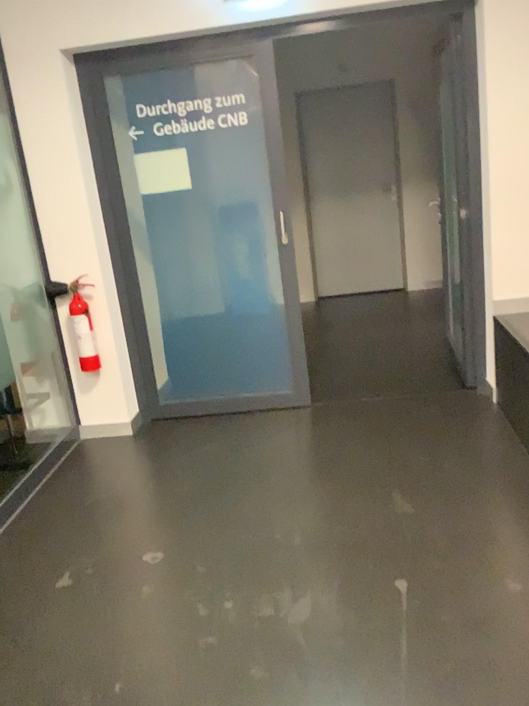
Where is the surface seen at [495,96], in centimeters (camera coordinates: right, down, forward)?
(112, -125, 383)

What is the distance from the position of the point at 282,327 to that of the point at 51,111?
1663mm

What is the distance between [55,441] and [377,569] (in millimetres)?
2263

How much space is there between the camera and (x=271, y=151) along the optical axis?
13.8 feet

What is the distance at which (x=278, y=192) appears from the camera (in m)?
4.28

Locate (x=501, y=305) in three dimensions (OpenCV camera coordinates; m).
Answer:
(1.25, -0.25, 4.07)

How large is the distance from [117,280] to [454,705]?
3052mm

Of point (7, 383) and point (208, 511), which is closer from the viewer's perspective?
point (208, 511)

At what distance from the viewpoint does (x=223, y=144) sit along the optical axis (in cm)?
422

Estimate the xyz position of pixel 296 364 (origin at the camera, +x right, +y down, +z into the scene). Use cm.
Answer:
(19, 7, 451)

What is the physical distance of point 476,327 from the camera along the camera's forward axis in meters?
4.35

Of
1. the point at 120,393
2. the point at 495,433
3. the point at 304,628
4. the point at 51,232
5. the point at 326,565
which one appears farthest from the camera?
the point at 120,393

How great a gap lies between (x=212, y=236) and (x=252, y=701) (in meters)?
2.75

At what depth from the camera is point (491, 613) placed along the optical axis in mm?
2385

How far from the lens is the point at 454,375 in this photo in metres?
4.95

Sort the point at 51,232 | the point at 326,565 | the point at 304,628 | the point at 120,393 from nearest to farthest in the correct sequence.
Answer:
the point at 304,628, the point at 326,565, the point at 51,232, the point at 120,393

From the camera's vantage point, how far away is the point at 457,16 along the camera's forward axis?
3.94 metres

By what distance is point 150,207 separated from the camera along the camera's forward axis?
4349mm

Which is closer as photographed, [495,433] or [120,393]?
[495,433]

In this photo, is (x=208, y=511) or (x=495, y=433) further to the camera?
(x=495, y=433)

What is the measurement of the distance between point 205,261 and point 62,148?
0.95 meters

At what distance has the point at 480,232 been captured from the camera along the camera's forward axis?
13.1 feet

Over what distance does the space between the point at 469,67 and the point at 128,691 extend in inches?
128
